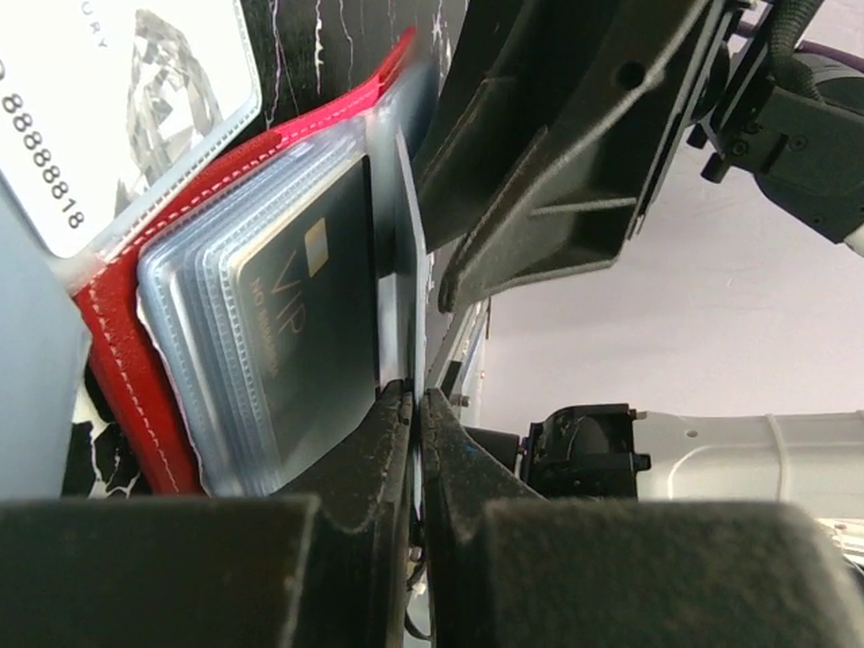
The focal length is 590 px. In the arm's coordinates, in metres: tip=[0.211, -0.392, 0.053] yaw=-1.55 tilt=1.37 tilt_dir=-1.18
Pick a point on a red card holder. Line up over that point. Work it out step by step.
Red card holder: pixel (126, 365)
Spot straight below the gripper: (350, 390)
Error right in the image ≈ -0.050 m
Error up in the image ≈ 0.037 m
Image right, in the arm's axes = (cos(yaw), sin(yaw)) = (cos(-1.55), sin(-1.55)) = (0.021, -1.000)
Image up, in the arm's axes = (-sin(yaw), cos(yaw)) = (1.000, 0.021)
Move = error right × image right + error up × image up = -0.050 × (0.021, -1.000) + 0.037 × (1.000, 0.021) = (0.036, 0.051) m
Target = tip + move = (0.211, -0.392) + (0.036, 0.051) = (0.247, -0.341) m
Distance to move = √(0.036² + 0.051²) = 0.062 m
Lined up to begin with (within 0.02 m)? 0.062 ≥ 0.02, so no
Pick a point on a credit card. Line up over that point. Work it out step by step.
Credit card: pixel (103, 87)
Spot straight below the gripper: (350, 390)
Error right in the image ≈ -0.046 m
Error up in the image ≈ 0.079 m
Image right, in the arm's axes = (cos(yaw), sin(yaw)) = (cos(-1.55), sin(-1.55)) = (0.021, -1.000)
Image up, in the arm's axes = (-sin(yaw), cos(yaw)) = (1.000, 0.021)
Move = error right × image right + error up × image up = -0.046 × (0.021, -1.000) + 0.079 × (1.000, 0.021) = (0.078, 0.048) m
Target = tip + move = (0.211, -0.392) + (0.078, 0.048) = (0.289, -0.344) m
Distance to move = √(0.078² + 0.048²) = 0.092 m
Lined up to begin with (within 0.02 m)? 0.092 ≥ 0.02, so no
